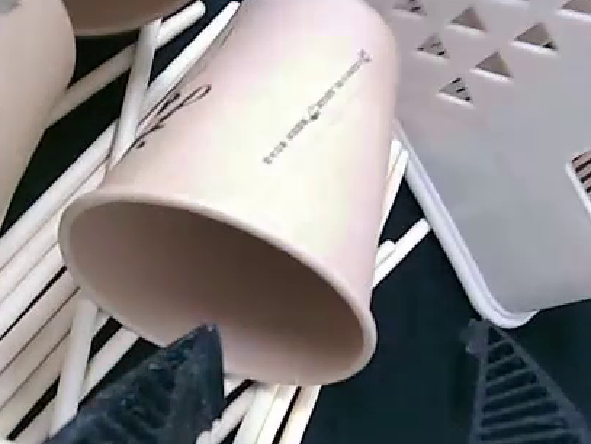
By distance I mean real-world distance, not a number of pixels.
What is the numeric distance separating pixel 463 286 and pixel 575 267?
4.7 centimetres

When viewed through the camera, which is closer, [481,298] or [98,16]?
[98,16]

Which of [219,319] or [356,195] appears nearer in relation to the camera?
[356,195]

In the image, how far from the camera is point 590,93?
18.4cm

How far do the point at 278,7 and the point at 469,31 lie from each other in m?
0.065

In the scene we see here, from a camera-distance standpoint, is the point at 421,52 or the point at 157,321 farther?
the point at 421,52

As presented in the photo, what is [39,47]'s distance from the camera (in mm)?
138

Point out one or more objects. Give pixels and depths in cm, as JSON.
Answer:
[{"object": "basket", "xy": [574, 95], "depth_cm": 18.7}, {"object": "chopsticks", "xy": [34, 314], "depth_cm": 16.5}]

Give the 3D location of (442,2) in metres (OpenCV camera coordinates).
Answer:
(0.044, -0.067, 0.207)

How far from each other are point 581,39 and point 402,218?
0.083 metres

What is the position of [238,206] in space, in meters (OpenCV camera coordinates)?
(-0.010, -0.003, 0.119)

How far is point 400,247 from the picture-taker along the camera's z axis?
231mm

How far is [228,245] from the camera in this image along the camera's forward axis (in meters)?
0.189

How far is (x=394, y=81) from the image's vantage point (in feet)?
0.601

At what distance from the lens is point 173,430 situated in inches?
4.13

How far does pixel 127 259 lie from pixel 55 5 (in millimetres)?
61

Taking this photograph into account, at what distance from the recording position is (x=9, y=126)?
0.125 meters

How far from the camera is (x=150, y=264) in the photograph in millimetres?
174
